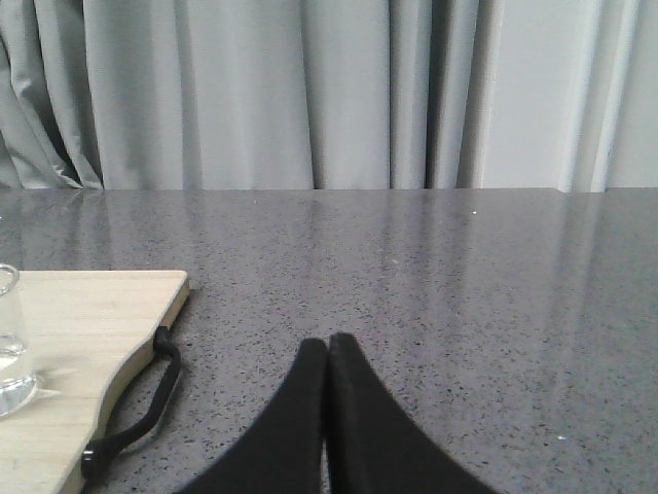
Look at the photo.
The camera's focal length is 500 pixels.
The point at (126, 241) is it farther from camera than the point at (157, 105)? Nope
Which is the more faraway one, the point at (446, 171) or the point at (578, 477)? The point at (446, 171)
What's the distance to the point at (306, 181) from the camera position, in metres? 0.718 m
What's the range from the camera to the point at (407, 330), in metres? 0.343 m
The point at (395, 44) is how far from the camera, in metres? 0.658 m
